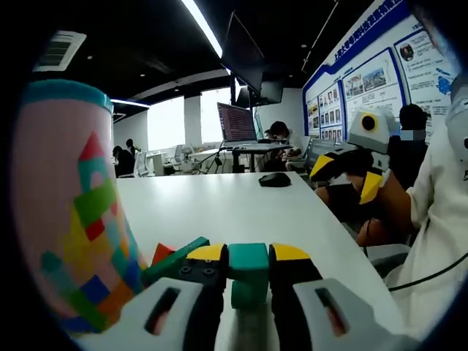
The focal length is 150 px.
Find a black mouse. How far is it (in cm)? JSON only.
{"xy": [275, 179], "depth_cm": 45.6}
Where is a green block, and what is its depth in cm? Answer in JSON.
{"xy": [174, 257], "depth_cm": 13.8}
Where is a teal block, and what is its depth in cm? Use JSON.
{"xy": [249, 272], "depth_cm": 8.8}
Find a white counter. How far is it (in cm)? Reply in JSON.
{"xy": [241, 205], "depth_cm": 34.7}
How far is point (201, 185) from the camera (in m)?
0.524
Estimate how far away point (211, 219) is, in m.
0.290
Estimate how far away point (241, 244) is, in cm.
11.2
